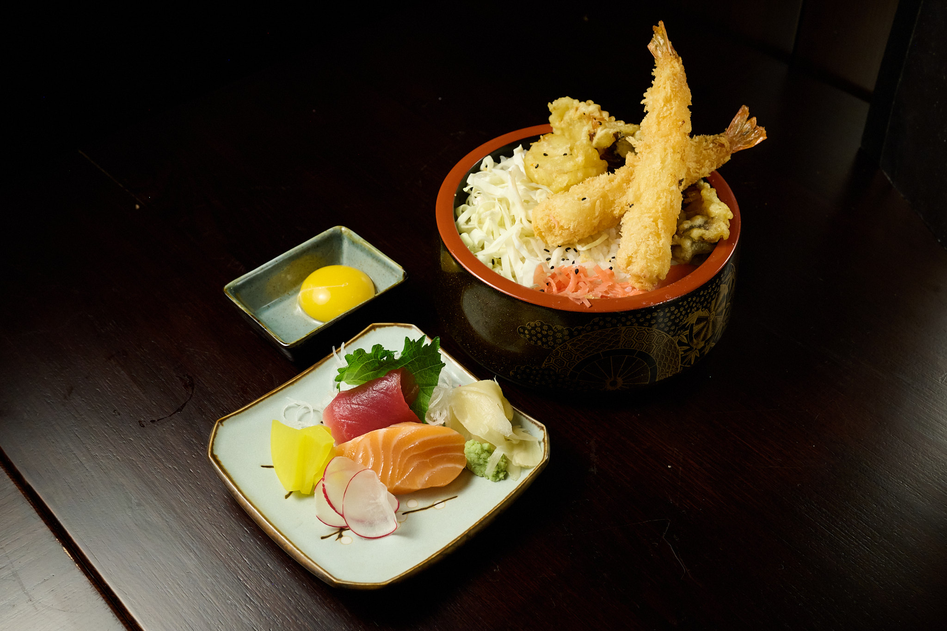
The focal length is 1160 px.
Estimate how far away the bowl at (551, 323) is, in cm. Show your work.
Edges: (439, 257), (739, 257)
Real size ≈ 18.4 cm
Size in the image = 739 − 439 = 300 px
Distance = focal length × real size / size in the image = 1160 × 18.4 / 300 = 71.1 cm
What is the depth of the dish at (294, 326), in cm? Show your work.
Edges: (257, 329), (374, 246)
Real size ≈ 8.9 cm
Size in the image = √((374 − 257)² + (329 − 246)²) = 143 px
Distance = focal length × real size / size in the image = 1160 × 8.9 / 143 = 72.2 cm
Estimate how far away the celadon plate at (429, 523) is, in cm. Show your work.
Edges: (312, 573), (525, 413)
Real size ≈ 14.5 cm
Size in the image = √((525 − 312)² + (573 − 413)²) = 266 px
Distance = focal length × real size / size in the image = 1160 × 14.5 / 266 = 63.2 cm
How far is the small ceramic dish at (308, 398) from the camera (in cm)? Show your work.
Edges: (292, 556), (523, 413)
Real size ≈ 14.9 cm
Size in the image = √((523 − 292)² + (556 − 413)²) = 272 px
Distance = focal length × real size / size in the image = 1160 × 14.9 / 272 = 63.5 cm
